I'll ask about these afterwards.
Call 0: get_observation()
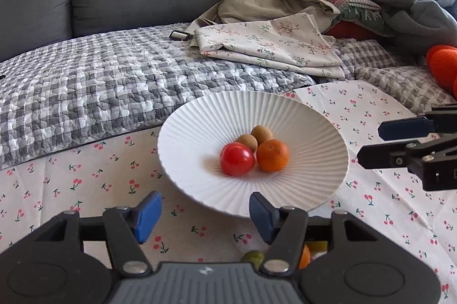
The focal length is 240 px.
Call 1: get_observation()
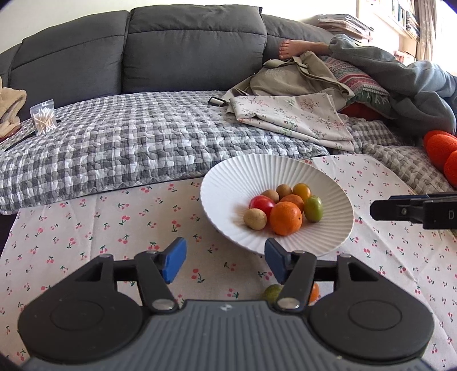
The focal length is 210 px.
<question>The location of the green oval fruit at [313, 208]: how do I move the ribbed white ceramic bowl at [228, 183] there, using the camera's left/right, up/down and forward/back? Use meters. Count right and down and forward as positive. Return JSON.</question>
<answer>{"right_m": 0.110, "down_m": 0.035, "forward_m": -0.053}</answer>
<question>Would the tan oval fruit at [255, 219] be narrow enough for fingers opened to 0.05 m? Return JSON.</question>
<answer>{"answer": true}</answer>
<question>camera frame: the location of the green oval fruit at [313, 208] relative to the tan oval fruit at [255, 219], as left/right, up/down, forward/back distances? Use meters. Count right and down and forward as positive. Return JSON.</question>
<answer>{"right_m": 0.080, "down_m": -0.010, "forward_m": 0.014}</answer>
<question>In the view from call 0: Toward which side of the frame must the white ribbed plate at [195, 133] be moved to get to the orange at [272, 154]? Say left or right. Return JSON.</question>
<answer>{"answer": "right"}</answer>
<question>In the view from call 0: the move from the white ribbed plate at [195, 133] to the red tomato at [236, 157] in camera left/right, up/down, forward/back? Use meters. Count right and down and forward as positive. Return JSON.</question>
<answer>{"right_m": 0.045, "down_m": 0.027, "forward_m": -0.043}</answer>
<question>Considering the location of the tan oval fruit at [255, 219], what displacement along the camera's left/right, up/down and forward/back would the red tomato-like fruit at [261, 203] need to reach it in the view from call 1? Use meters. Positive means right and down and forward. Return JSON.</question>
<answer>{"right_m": -0.012, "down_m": 0.017, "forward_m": -0.023}</answer>
